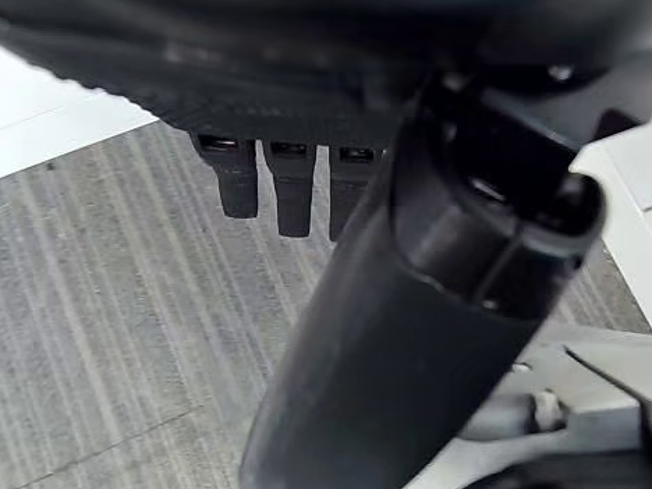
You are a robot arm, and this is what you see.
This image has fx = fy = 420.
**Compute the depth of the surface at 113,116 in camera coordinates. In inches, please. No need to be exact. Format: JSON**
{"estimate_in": 26}

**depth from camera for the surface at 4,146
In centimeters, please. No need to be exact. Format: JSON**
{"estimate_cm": 64}

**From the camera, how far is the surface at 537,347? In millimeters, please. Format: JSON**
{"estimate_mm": 84}

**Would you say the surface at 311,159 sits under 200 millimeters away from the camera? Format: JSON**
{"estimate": true}

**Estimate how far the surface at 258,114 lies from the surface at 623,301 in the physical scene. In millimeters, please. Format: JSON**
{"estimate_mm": 694}

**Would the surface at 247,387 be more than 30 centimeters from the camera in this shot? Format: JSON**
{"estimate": true}

